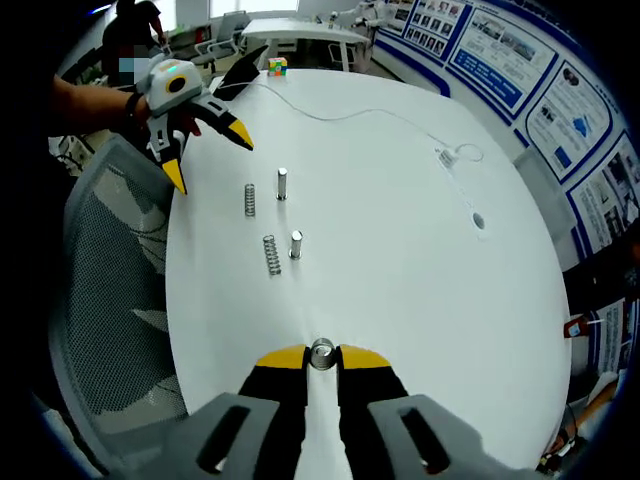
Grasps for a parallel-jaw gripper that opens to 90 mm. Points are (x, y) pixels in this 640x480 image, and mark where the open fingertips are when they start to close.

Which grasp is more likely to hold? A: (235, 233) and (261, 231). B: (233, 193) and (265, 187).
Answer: B

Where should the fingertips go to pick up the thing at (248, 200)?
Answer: [[238, 202], [262, 198]]

